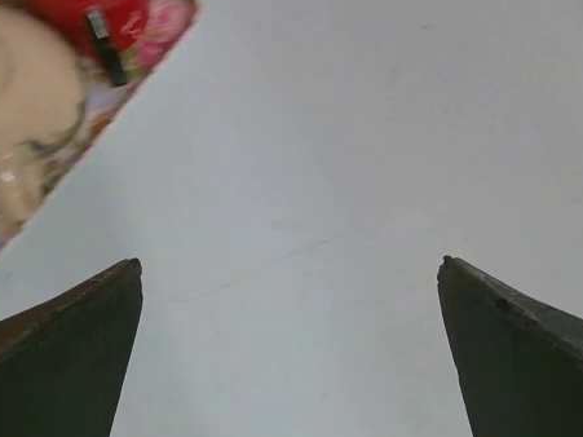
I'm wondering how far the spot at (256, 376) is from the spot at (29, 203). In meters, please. 0.213
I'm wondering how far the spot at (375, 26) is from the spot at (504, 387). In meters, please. 0.373
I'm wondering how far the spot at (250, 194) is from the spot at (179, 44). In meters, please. 0.132
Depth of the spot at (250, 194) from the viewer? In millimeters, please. 400
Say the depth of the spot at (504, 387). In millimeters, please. 103
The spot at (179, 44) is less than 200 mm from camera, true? No
